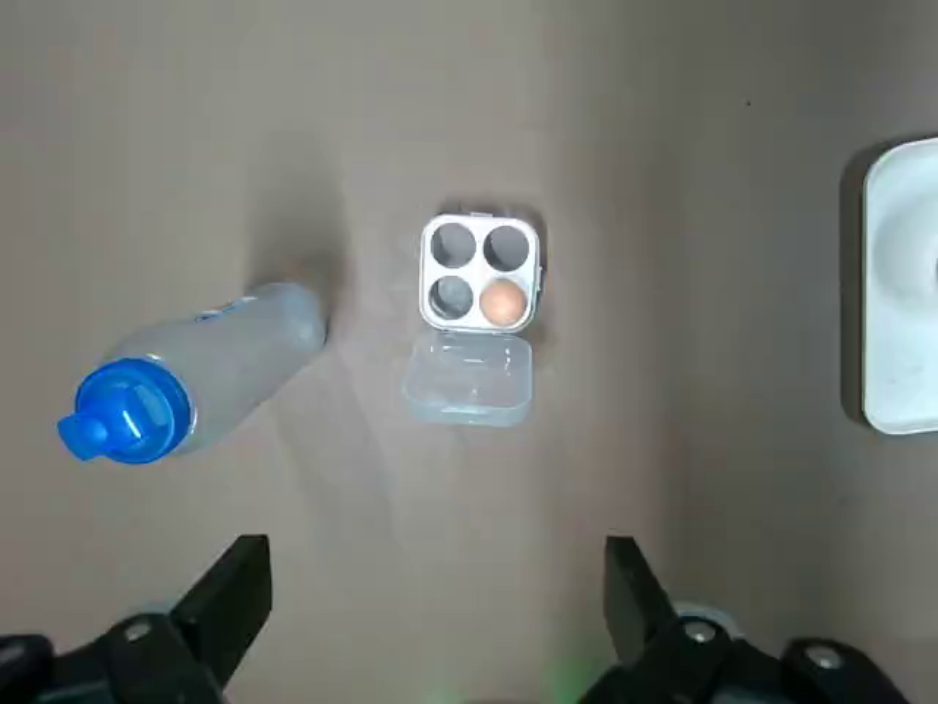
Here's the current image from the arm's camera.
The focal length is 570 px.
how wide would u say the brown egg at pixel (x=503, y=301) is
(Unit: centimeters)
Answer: Around 4.0 cm.
